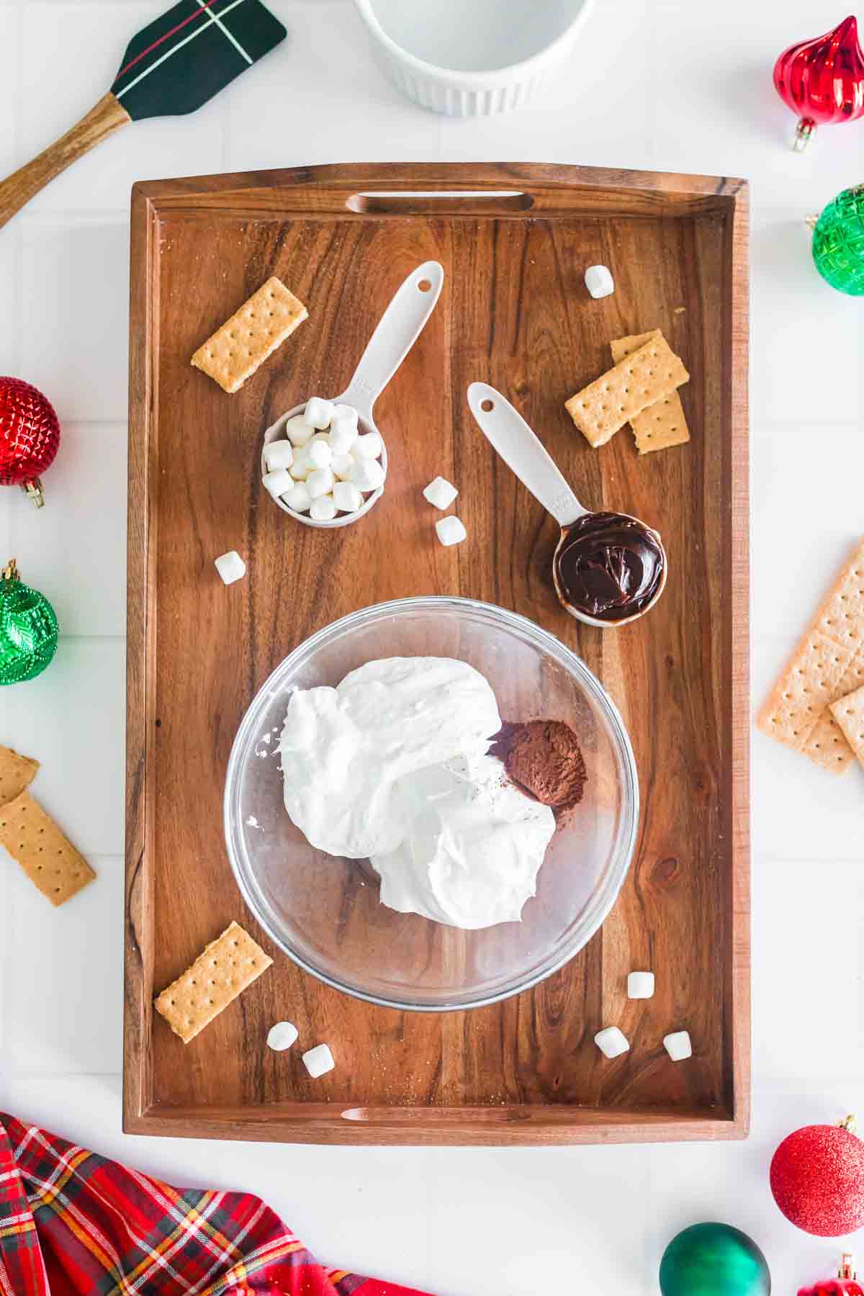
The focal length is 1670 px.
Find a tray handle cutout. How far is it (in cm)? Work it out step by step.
Position in the image: (441, 202)
Edges: (345, 204), (533, 201)
Size in the image = sqrt((533 - 345)^2 + (204 - 201)^2) = 188 px
Actual size: about 10.2 cm
Depth = focal length * actual size / size in the image = 1670 * 10.2 / 188 = 90.6 cm
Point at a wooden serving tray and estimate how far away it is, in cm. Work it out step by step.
Position in the image: (497, 561)
Edges: (428, 165), (459, 1137)
Size in the image = sqrt((459 - 428)^2 + (1137 - 165)^2) = 972 px
Actual size: about 53.3 cm
Depth = focal length * actual size / size in the image = 1670 * 53.3 / 972 = 91.6 cm
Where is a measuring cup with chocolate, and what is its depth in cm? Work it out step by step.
Position in the image: (590, 541)
Edges: (473, 382), (641, 613)
Size in the image = sqrt((641 - 473)^2 + (613 - 382)^2) = 286 px
Actual size: about 15.2 cm
Depth = focal length * actual size / size in the image = 1670 * 15.2 / 286 = 88.8 cm
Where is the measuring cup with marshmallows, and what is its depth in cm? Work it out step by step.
Position in the image: (363, 398)
Edges: (301, 520), (433, 261)
Size in the image = sqrt((433 - 301)^2 + (520 - 261)^2) = 291 px
Actual size: about 15.8 cm
Depth = focal length * actual size / size in the image = 1670 * 15.8 / 291 = 90.7 cm
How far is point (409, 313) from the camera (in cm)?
90.8
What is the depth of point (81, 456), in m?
0.976
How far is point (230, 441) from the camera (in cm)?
91.5
